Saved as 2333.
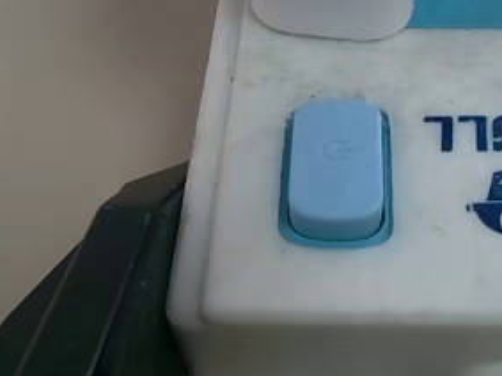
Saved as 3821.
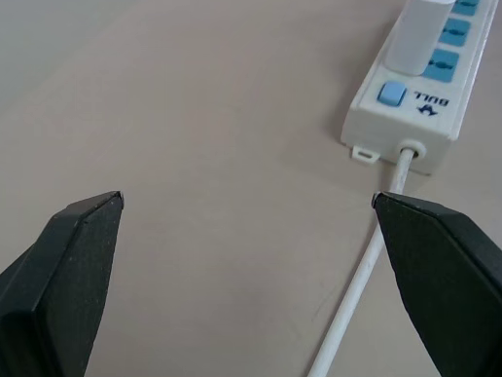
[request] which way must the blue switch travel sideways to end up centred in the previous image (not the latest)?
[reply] left
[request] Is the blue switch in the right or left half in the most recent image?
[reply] right
